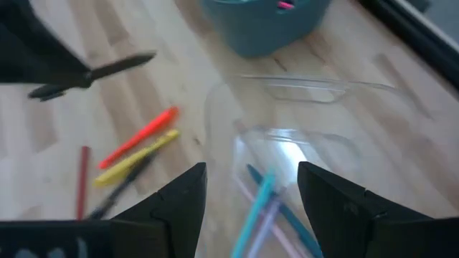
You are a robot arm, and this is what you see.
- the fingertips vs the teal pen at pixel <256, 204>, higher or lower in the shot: Higher
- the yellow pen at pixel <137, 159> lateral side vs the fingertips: Left
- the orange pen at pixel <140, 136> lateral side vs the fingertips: Left
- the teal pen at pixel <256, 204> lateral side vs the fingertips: Right
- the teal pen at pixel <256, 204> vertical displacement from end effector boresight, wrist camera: 10.9 cm down
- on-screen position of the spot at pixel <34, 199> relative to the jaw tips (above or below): Below
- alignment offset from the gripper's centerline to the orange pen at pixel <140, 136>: 13.6 cm left / 6.5 cm down
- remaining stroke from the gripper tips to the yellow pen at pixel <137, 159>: 18.3 cm
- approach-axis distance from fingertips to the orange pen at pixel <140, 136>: 20.3 cm
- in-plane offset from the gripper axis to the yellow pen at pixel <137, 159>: 13.6 cm left / 9.1 cm down
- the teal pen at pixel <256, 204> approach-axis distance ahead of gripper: 11.4 cm
